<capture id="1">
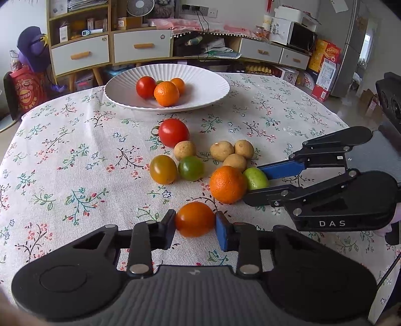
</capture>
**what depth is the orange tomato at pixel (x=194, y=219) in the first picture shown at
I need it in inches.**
5.3 inches

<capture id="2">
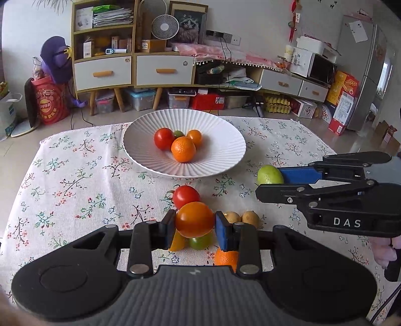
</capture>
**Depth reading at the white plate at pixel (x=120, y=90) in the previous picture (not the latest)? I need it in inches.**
10.7 inches

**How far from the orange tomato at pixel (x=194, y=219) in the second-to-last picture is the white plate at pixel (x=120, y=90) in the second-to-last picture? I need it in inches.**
9.8 inches

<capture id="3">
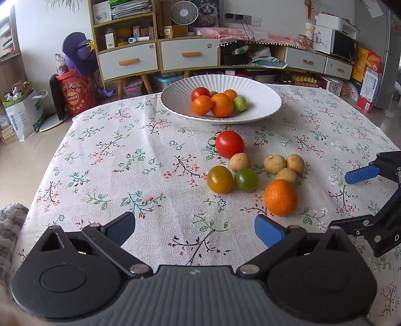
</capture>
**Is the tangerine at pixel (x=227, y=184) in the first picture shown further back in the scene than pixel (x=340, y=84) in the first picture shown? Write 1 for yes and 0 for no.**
0

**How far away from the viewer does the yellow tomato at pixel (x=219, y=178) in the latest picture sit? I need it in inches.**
7.3 inches

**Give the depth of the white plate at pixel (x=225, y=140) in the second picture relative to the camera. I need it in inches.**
13.1 inches

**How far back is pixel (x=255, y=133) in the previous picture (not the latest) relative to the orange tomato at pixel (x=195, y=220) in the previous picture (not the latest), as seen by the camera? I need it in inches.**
12.0 inches

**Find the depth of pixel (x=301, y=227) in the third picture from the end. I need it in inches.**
4.5 inches

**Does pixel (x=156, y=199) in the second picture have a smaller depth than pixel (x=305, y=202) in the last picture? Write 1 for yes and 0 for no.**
0

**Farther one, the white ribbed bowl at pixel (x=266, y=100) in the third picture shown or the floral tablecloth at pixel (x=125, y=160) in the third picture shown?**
the white ribbed bowl

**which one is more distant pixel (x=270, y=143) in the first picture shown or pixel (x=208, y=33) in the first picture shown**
pixel (x=208, y=33) in the first picture shown

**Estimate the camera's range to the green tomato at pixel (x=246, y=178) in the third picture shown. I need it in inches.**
7.4 inches

